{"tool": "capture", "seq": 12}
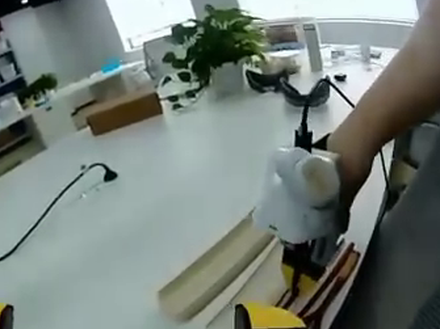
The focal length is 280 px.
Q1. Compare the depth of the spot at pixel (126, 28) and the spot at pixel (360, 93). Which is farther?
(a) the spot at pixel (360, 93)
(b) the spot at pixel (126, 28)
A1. (b) the spot at pixel (126, 28)

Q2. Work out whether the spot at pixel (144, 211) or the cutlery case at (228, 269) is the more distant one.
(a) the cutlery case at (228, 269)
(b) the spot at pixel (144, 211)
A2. (b) the spot at pixel (144, 211)

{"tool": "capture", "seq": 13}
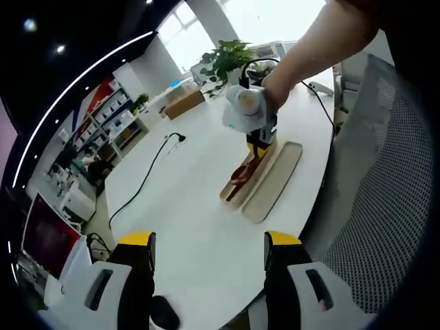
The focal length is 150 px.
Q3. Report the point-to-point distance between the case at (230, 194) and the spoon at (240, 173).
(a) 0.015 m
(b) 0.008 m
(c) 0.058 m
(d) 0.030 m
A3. (c) 0.058 m

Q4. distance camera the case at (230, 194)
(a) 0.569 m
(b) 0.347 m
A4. (b) 0.347 m

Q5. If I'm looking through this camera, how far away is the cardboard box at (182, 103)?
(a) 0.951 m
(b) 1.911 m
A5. (a) 0.951 m

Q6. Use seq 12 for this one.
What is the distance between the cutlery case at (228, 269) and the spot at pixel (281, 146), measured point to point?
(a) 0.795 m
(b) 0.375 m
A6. (b) 0.375 m

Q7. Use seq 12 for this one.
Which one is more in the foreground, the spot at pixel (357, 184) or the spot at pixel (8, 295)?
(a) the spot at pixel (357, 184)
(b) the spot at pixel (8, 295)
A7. (a) the spot at pixel (357, 184)

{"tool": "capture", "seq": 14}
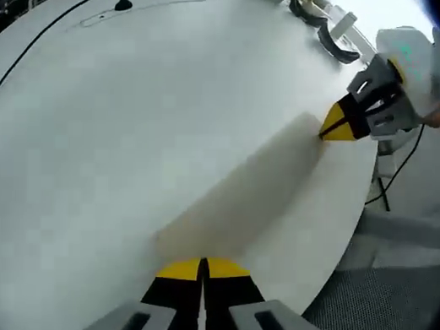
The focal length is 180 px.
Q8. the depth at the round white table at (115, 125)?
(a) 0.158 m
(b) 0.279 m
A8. (a) 0.158 m

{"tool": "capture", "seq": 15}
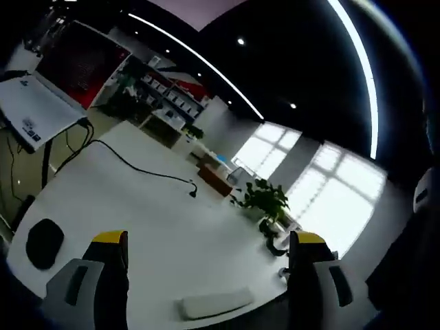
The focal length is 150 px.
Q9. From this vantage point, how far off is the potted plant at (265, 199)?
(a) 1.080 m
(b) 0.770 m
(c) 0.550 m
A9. (a) 1.080 m

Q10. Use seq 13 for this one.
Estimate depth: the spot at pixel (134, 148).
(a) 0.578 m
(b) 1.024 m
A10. (b) 1.024 m

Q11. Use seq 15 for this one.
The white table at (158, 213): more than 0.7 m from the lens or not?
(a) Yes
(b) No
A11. (b) No

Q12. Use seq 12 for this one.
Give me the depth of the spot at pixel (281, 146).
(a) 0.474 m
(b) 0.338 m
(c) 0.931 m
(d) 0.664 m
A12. (d) 0.664 m

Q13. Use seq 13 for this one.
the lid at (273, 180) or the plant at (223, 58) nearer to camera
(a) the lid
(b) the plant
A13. (a) the lid

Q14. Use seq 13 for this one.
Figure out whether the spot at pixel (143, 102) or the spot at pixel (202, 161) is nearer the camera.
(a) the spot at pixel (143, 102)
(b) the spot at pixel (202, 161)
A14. (b) the spot at pixel (202, 161)

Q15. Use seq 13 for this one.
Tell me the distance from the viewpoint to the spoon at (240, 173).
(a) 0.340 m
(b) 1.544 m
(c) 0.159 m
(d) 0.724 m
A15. (a) 0.340 m

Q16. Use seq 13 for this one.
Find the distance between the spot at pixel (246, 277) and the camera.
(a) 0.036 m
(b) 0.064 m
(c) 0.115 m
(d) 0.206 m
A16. (d) 0.206 m

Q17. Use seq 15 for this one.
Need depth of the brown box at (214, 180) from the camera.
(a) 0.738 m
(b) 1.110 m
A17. (b) 1.110 m

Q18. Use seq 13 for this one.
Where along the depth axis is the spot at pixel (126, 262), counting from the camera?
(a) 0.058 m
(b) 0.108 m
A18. (a) 0.058 m

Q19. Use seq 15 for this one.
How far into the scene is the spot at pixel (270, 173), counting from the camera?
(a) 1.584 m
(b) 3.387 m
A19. (b) 3.387 m

